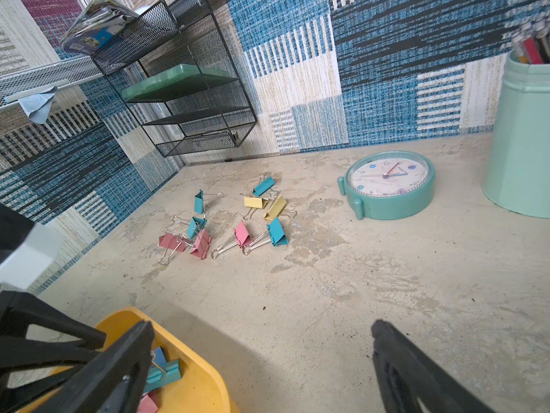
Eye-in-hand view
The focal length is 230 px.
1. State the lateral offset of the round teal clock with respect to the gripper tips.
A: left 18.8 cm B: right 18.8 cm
B
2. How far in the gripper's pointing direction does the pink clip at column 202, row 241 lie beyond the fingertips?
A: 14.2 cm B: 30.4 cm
B
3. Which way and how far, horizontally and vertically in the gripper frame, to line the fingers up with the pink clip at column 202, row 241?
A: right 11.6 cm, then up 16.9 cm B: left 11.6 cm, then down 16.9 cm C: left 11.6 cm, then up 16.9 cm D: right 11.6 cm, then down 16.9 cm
B
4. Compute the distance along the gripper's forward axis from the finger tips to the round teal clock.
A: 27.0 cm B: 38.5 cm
A
